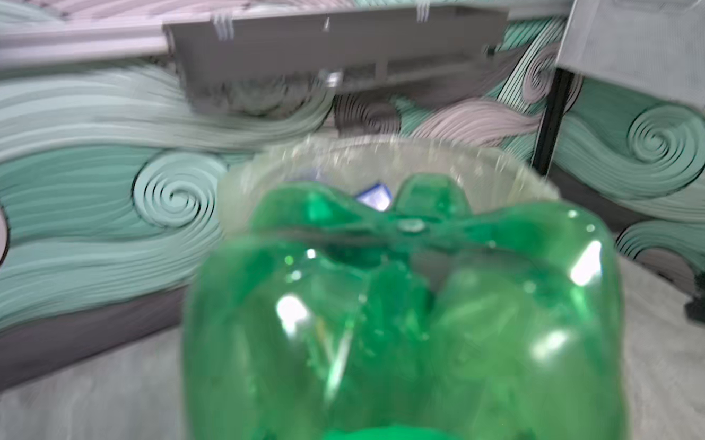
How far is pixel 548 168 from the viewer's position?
84.8 centimetres

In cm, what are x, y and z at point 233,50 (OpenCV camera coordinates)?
(-10.8, -14.7, 35.6)

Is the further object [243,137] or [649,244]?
[649,244]

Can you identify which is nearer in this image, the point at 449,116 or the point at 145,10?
the point at 145,10

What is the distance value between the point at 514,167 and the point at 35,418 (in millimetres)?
634

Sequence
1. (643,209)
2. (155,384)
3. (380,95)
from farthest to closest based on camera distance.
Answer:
(643,209), (380,95), (155,384)

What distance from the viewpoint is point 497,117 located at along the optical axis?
0.749 metres

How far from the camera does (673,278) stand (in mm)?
630

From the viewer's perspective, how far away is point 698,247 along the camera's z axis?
0.585 m

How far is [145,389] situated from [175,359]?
4.8 cm

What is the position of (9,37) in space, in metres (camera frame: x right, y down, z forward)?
(-0.344, -0.173, 0.414)

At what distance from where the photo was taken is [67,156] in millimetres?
471

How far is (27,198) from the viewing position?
470mm

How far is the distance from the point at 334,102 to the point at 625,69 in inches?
19.66

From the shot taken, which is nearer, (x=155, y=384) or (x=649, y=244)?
(x=155, y=384)

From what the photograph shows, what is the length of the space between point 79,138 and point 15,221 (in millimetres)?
122

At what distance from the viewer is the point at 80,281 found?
0.526 metres

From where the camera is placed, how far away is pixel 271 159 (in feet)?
1.173

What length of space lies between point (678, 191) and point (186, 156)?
83.0 cm

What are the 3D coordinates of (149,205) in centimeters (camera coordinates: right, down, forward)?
(-27.5, -1.7, 52.8)

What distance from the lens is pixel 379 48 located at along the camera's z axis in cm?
41.1

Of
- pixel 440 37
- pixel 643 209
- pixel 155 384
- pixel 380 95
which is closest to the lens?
pixel 440 37

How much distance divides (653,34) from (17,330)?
39.60 inches
